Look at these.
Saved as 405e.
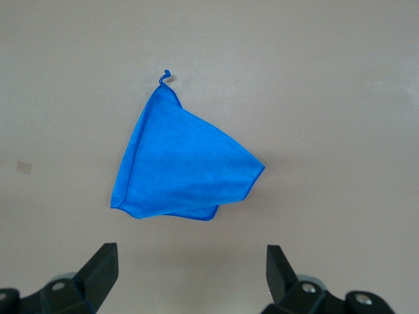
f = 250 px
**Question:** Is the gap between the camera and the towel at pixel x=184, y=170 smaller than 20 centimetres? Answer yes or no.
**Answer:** no

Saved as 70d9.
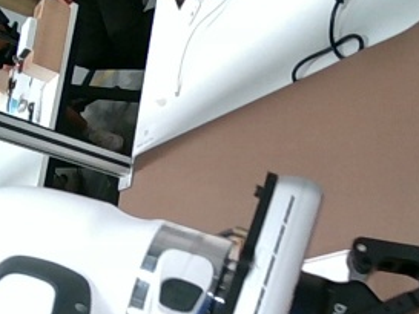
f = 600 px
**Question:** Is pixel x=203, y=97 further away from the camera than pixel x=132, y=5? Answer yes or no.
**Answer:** no

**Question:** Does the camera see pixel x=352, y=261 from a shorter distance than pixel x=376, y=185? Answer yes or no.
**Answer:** yes

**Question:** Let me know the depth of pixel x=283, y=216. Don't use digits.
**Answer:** thirty-four centimetres

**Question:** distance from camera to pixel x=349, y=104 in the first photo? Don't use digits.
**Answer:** fifty-four centimetres

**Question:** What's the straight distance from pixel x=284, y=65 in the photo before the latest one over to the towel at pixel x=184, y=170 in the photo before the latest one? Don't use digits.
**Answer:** thirty centimetres

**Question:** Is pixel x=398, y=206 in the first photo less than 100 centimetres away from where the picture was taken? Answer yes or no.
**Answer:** yes

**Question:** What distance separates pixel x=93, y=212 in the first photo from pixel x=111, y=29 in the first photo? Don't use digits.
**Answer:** thirty-nine centimetres

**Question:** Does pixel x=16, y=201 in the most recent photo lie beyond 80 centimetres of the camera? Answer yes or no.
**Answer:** no

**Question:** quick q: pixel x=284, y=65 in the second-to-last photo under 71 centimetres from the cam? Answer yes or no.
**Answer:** yes

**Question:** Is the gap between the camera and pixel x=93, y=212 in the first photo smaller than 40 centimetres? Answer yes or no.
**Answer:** no

